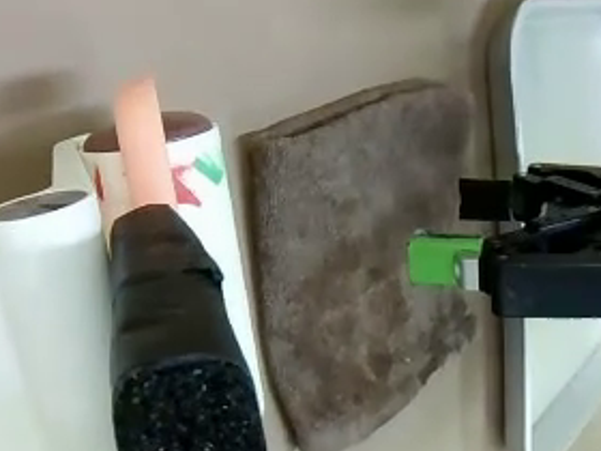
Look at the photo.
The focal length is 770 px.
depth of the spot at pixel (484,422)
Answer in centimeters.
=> 54.2 centimeters
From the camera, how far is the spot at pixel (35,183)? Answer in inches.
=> 9.9 inches
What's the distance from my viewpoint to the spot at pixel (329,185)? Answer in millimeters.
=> 354 millimeters
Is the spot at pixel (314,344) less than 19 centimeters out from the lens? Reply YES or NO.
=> NO
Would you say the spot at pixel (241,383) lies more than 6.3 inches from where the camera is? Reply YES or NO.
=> NO
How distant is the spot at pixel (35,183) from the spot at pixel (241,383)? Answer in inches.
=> 6.8 inches
